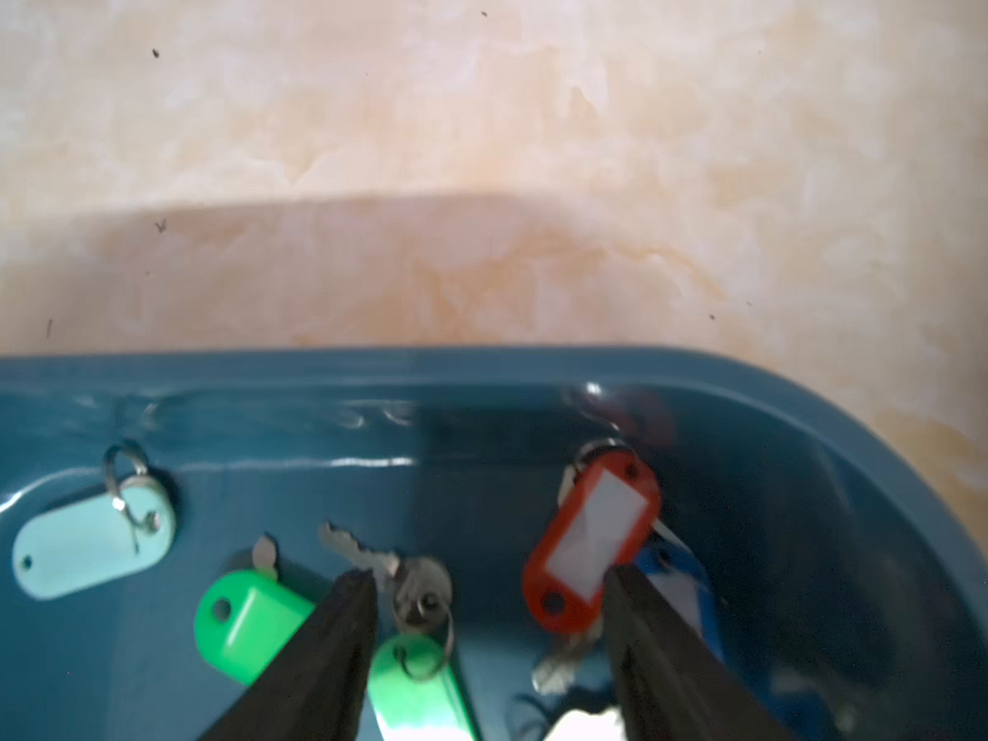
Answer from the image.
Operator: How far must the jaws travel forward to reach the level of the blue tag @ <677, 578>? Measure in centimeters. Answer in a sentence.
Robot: The along-axis distance from the fingertips to the blue tag @ <677, 578> works out to 1.2 centimeters.
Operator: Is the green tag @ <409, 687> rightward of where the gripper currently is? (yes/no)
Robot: no
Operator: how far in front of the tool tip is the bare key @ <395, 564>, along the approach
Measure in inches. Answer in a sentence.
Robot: Measured along the approach axis, the fingertips are short of the bare key @ <395, 564> by 0.7 inches.
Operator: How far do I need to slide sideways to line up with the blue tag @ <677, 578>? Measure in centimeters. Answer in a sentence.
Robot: For the fingers to line up with the blue tag @ <677, 578>, the hand should shift 5.0 centimeters right.
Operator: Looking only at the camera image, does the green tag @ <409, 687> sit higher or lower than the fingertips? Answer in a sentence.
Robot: In the camera image, the green tag @ <409, 687> appears lower than the fingertips.
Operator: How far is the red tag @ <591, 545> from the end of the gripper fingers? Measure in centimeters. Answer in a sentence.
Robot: From the end effector fingertips to the red tag @ <591, 545> it is 3.3 centimeters.
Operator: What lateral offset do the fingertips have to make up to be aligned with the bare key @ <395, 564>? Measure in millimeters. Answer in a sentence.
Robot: The lateral shift required before the jaws line up with the bare key @ <395, 564> is 26 millimeters left.
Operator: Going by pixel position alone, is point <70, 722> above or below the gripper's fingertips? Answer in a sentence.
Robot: Point <70, 722> appears below the gripper's fingertips in the shot.
